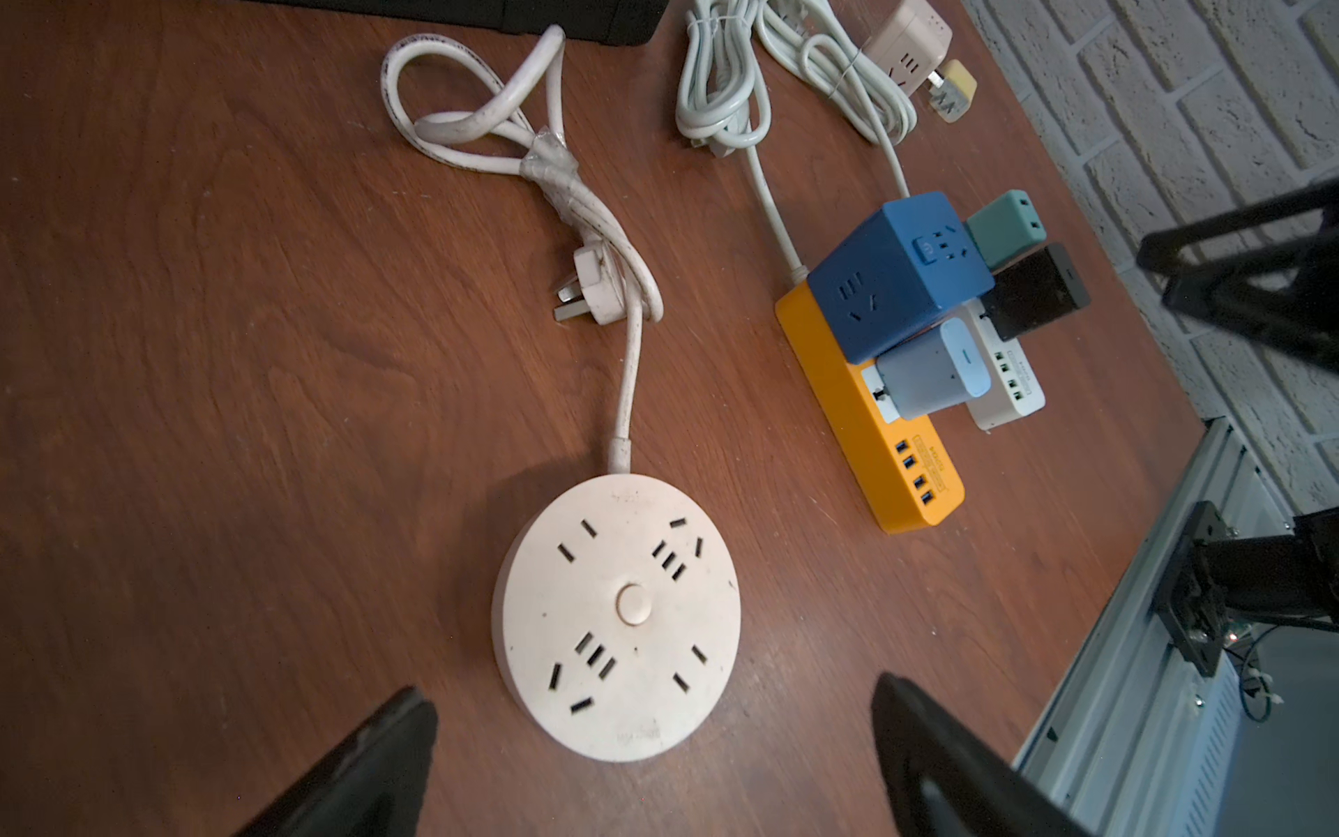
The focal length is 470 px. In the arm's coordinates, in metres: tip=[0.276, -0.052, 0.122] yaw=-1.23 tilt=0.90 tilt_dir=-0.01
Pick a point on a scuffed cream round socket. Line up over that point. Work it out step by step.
Scuffed cream round socket: pixel (615, 615)
Where the gripper would land: (569, 660)
Offset right in the image ≈ 0.017 m
Offset up in the image ≈ 0.014 m
Image right, in the arm's axes = (cos(yaw), sin(yaw)) = (cos(-1.23), sin(-1.23)) = (0.334, -0.942)
Image up, in the arm's axes = (-sin(yaw), cos(yaw)) = (0.942, 0.334)
Move = offset right × image right + offset up × image up = 0.017 × (0.334, -0.942) + 0.014 × (0.942, 0.334) = (0.019, -0.011) m
New position = tip + move = (0.276, -0.052) + (0.019, -0.011) = (0.295, -0.063) m
Length of the move = √(0.019² + (-0.011)²) = 0.022 m
Already lined up (within 0.02 m)? 0.022 ≥ 0.02, so no
